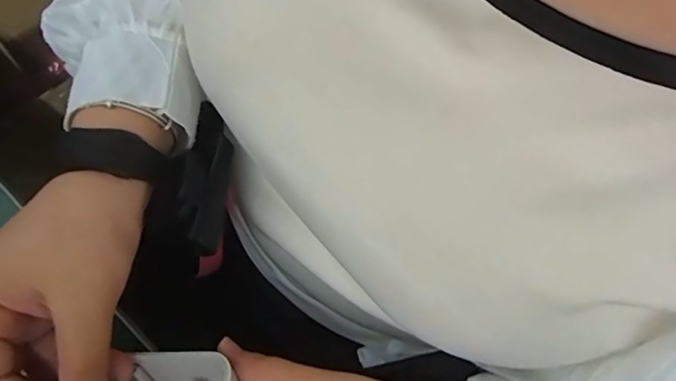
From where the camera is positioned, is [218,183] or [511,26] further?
[218,183]

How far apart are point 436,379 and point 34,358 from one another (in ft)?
0.684

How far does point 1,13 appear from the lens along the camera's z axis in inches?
30.46

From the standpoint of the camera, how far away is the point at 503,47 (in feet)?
0.562

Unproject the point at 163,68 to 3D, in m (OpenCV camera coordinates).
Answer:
(-0.104, -0.072, 0.283)

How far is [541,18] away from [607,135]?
4.3cm

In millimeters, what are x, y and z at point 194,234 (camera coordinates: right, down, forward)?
(-83, 24, 282)

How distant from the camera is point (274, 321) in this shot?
0.447 meters

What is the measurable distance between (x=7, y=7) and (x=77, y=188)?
0.758m

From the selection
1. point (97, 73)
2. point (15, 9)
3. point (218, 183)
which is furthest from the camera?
point (15, 9)

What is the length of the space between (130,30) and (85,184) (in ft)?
0.334

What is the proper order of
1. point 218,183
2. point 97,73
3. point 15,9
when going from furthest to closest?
1. point 15,9
2. point 218,183
3. point 97,73

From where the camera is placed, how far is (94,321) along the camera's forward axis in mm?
232

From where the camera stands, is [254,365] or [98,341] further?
[254,365]

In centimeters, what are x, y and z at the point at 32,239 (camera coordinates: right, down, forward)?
(-14.2, 2.3, 22.2)

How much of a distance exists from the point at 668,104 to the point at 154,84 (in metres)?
0.237

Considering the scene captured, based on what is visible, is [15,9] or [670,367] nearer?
[670,367]

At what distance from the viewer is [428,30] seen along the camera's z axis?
18.4cm

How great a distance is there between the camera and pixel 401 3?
0.184 metres

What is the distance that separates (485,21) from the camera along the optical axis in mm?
169

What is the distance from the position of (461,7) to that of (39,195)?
21.5 centimetres

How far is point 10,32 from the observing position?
0.789 meters

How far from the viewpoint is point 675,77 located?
14.8 cm
